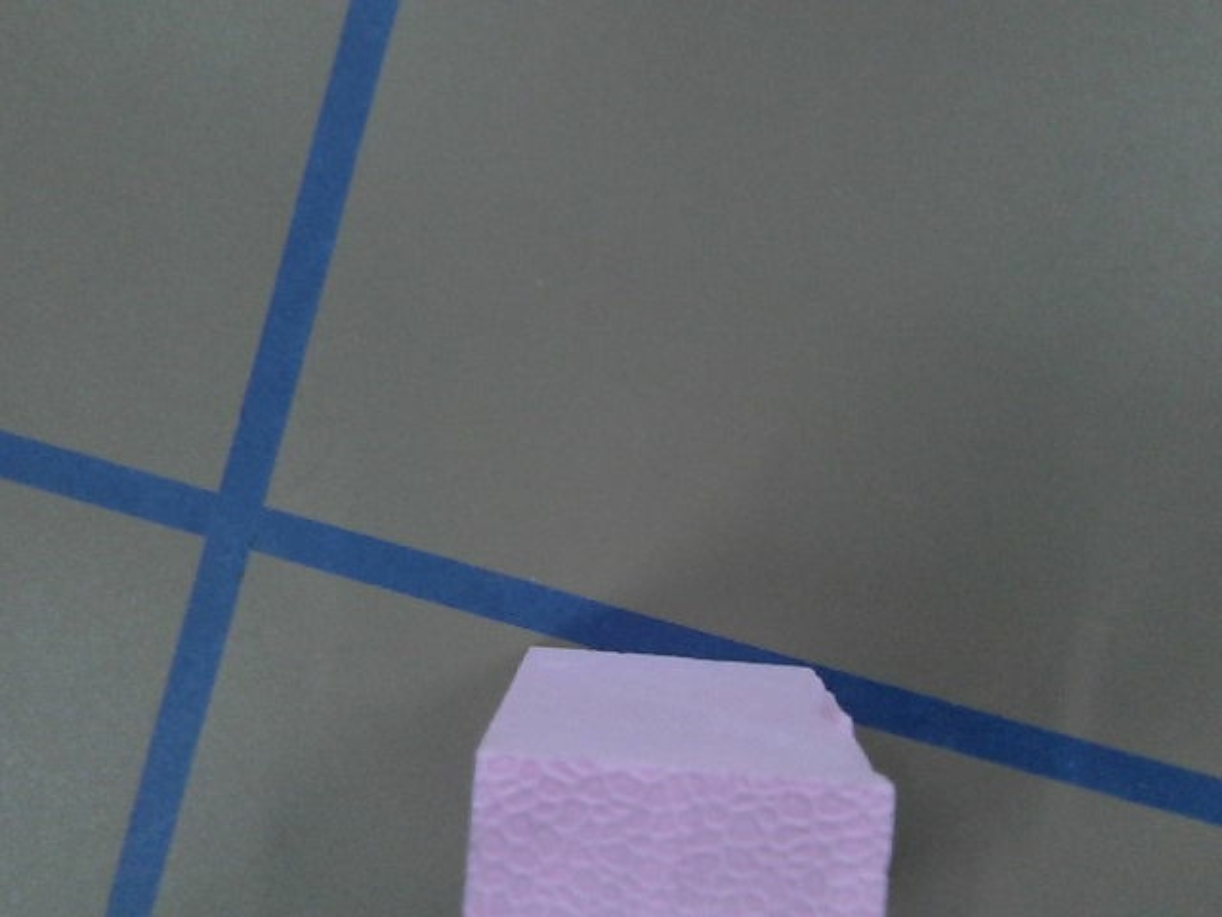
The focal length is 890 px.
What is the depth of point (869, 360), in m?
0.183
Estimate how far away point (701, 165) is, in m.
0.182
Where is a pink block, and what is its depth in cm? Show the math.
Location: (652, 784)
Edge pixels: (476, 782), (888, 782)
Size in the image = 888 - 476 = 412 px
Actual size ~ 5.8 cm
Depth = focal length * actual size / size in the image = 890 * 5.8 / 412 = 12.5 cm
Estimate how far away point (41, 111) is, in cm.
18.7
